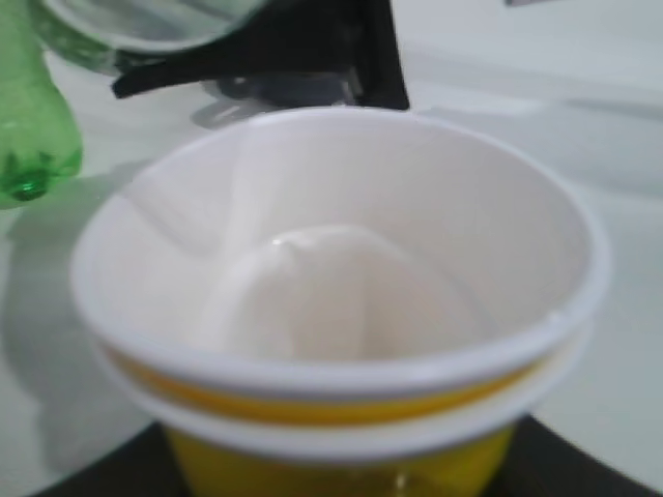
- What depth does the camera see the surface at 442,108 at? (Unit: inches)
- About 12.4 in.
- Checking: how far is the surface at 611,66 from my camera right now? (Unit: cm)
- 35.7 cm, roughly.
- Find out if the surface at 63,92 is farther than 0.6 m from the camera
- no
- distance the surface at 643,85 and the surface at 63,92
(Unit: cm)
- ~38.0 cm
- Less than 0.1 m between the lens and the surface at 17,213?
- no
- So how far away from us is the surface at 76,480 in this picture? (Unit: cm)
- I'd estimate 6.4 cm.
